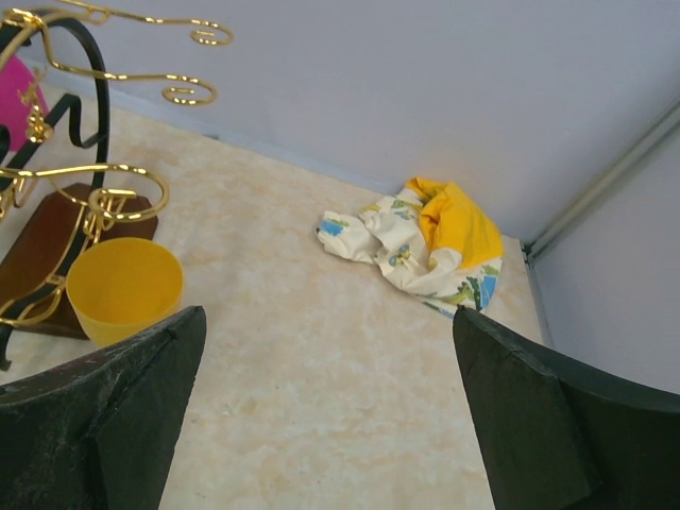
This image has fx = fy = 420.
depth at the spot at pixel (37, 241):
48.0 centimetres
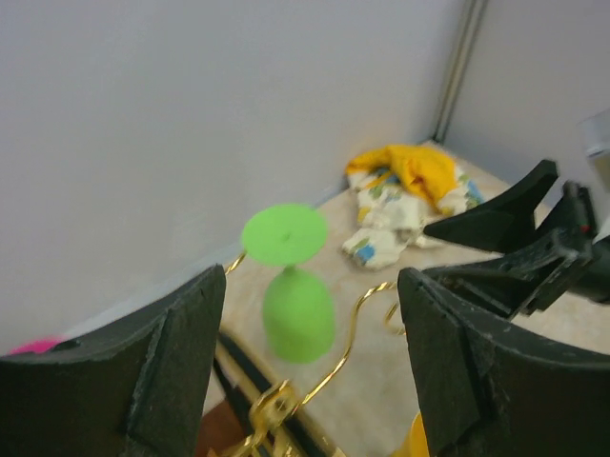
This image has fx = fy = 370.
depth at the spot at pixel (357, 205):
72.0 centimetres
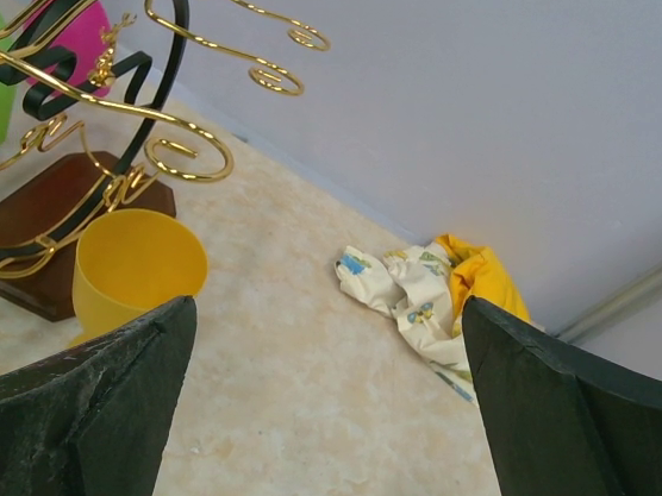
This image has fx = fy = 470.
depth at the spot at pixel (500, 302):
60.8 centimetres
